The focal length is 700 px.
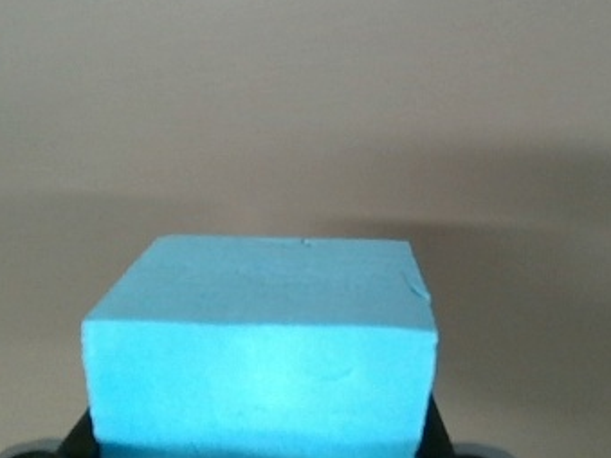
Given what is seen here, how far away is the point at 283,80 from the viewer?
0.277 meters

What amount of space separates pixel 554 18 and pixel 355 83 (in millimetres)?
79

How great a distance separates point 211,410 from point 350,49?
0.181 metres

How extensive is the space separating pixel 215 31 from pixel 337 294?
177mm

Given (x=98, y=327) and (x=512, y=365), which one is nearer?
(x=98, y=327)

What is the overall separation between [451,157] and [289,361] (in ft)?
0.574

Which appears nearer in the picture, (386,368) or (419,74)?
(386,368)

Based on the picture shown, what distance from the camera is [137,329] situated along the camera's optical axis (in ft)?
0.390

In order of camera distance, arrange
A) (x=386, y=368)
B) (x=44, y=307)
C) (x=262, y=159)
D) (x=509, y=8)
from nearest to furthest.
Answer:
(x=386, y=368) → (x=509, y=8) → (x=262, y=159) → (x=44, y=307)

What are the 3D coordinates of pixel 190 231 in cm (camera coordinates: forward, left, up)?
(30.2, 4.9, -0.1)

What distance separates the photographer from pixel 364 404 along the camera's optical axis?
0.396 feet

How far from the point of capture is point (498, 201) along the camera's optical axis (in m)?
0.277

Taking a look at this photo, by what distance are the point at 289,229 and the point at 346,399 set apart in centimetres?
17.7

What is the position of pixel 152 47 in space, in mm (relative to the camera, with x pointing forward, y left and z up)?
(282, 63, 75)

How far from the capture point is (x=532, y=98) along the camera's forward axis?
26.3 centimetres

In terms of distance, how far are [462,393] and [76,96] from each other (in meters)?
0.207

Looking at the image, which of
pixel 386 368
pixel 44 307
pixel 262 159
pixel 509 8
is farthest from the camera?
pixel 44 307

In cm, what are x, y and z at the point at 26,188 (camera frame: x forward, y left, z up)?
(30.9, 12.3, 1.8)

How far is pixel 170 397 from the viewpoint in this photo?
122mm

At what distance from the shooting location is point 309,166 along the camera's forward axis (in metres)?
0.285

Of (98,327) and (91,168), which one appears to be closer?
(98,327)

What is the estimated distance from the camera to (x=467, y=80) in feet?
0.870

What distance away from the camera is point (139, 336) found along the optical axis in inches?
4.70
